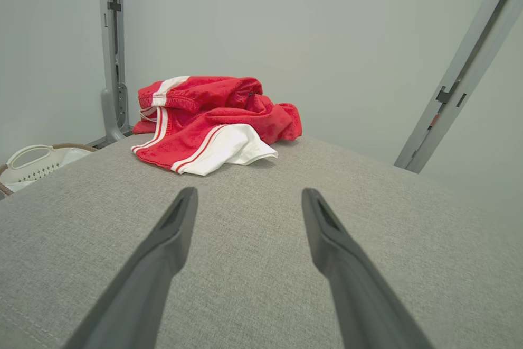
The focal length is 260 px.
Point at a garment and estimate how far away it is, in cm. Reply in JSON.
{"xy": [215, 121], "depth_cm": 36.9}
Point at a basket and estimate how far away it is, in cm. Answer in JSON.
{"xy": [30, 163], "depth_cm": 63.2}
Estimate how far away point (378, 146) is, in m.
0.748
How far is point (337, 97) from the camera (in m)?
0.727
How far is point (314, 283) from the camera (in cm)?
22.6
